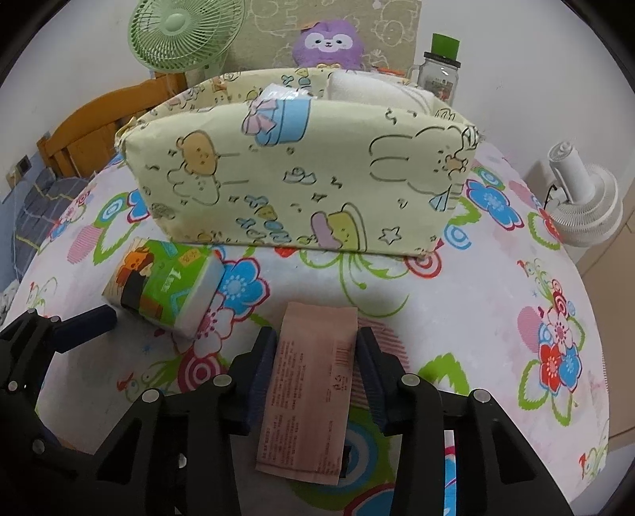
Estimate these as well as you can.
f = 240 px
Q: Camera distance of the surface at (157, 217) in cm? Reply in plain English.
A: The surface at (157, 217) sits 13.8 cm from the camera.
Q: Which one is farther, camera-wise: the surface at (120, 229) or the surface at (136, 162)? Reply in plain English.
A: Between the surface at (120, 229) and the surface at (136, 162), the greater distance from the camera belongs to the surface at (120, 229).
Q: The surface at (385, 134) — depth in cm? Reply in plain English.
A: The distance from the camera to the surface at (385, 134) is 8.9 cm.
Q: How far is the surface at (257, 362) from where the picture was taken in cm? Reply in plain English.
A: The surface at (257, 362) has a depth from the camera of 8.7 cm.
